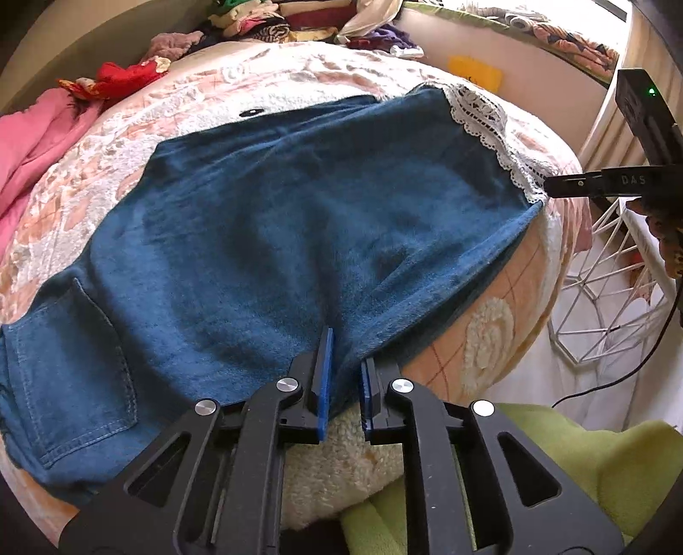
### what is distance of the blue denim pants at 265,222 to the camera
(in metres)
About 0.145 metres

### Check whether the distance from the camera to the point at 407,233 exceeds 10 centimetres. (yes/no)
Yes

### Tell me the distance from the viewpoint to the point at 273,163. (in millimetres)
About 158 millimetres

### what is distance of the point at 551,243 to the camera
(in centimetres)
About 18.0 centimetres

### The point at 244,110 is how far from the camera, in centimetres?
About 26.5 centimetres

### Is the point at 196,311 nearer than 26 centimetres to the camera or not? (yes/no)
Yes

